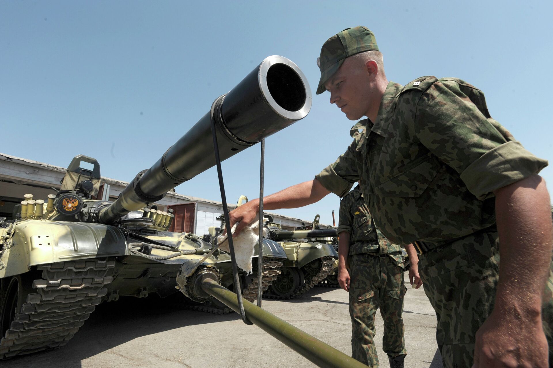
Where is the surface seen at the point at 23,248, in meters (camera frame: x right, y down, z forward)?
(-2.49, 0.63, 3.46)

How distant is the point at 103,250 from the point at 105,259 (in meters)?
0.16

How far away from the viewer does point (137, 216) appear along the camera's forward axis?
4.39m

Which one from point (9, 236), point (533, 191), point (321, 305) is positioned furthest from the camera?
point (321, 305)

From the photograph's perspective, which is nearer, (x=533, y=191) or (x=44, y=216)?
(x=533, y=191)

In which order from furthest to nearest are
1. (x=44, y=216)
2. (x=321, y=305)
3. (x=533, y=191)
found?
(x=321, y=305)
(x=44, y=216)
(x=533, y=191)

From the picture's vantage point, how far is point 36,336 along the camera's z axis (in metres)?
3.68

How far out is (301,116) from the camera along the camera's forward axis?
4.35 ft

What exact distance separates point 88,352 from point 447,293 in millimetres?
4163

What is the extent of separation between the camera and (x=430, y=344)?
4.00 meters

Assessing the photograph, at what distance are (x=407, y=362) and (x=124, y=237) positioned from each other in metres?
3.34

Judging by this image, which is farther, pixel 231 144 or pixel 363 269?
pixel 363 269

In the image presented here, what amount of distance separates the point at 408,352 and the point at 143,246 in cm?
327

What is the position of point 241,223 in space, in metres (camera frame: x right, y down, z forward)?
(-0.16, 0.18, 1.60)

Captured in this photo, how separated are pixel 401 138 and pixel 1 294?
5.07 meters

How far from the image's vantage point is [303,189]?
192cm

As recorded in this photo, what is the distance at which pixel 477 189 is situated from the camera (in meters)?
1.05

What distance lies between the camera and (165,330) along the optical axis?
496 centimetres

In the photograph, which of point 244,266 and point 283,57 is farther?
point 244,266

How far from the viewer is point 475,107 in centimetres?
111

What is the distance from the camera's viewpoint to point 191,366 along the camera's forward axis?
346 cm

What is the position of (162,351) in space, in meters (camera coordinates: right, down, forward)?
(-1.29, 1.90, 3.98)

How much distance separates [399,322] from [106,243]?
3.10 metres
